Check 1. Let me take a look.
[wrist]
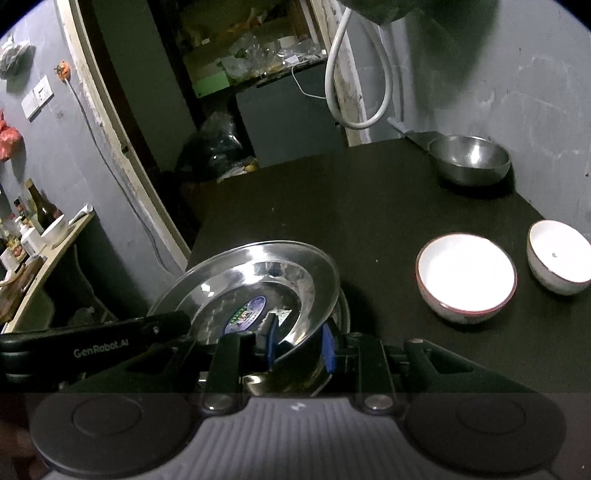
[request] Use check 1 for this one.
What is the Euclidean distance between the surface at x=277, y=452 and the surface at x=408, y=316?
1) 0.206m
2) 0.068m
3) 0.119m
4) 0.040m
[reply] 1
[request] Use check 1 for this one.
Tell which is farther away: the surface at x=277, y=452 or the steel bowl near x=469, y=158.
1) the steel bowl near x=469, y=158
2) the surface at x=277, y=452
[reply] 1
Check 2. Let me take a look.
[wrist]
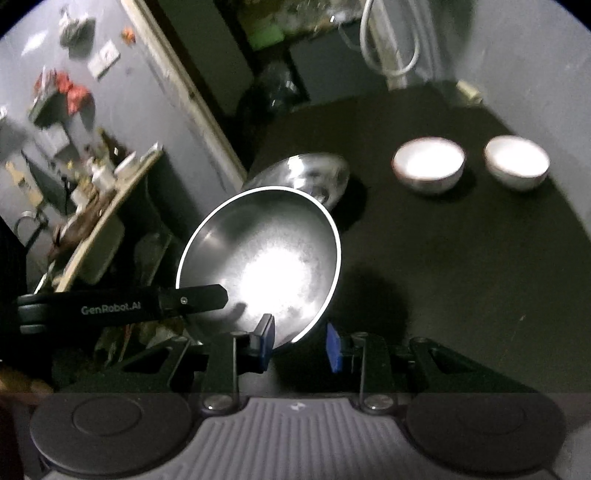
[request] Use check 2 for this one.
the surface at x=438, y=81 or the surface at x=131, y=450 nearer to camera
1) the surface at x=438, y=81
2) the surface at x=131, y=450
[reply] 2
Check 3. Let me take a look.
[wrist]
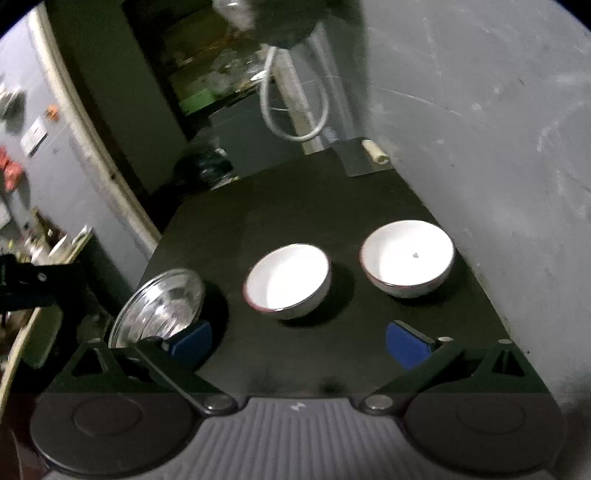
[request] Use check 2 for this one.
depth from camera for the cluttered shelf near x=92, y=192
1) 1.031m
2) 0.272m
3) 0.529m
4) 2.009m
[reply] 1
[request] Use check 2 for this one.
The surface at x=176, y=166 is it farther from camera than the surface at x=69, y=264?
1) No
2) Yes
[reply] 2
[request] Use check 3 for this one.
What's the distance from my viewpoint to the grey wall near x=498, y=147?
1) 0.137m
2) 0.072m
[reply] 1
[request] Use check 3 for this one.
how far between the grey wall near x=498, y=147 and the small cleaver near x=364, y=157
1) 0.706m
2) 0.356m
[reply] 2
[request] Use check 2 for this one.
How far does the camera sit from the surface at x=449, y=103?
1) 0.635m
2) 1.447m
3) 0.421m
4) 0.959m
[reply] 3
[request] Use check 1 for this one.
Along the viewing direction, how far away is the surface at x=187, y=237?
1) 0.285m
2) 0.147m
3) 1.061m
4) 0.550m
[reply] 3
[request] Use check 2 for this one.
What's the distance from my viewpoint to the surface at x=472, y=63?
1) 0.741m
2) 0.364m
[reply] 2
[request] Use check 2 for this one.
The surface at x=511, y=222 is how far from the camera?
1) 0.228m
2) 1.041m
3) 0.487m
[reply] 1
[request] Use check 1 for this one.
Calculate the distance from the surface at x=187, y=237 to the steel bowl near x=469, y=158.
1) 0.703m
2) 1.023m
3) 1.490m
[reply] 2
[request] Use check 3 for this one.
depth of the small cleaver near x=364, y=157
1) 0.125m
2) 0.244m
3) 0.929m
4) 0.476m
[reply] 4
